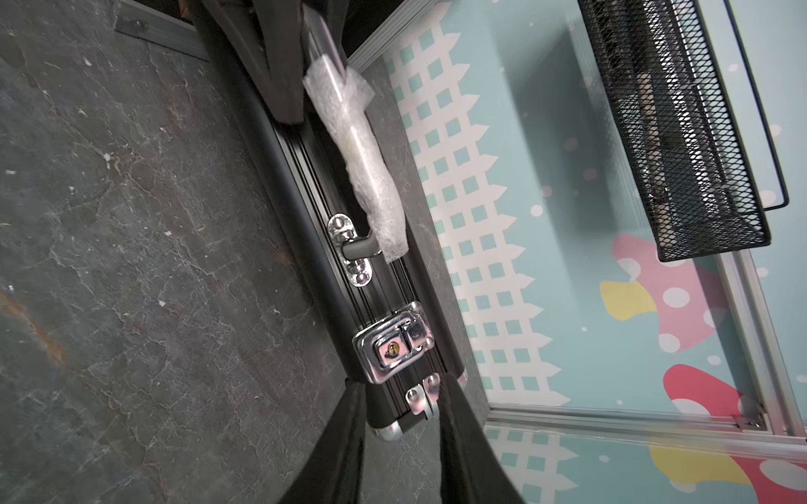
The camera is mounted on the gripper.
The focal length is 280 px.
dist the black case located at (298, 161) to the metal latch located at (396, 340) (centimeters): 9.8
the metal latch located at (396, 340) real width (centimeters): 2.5
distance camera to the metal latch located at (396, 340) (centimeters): 14.4
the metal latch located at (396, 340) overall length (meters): 0.039
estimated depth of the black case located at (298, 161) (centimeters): 14.3
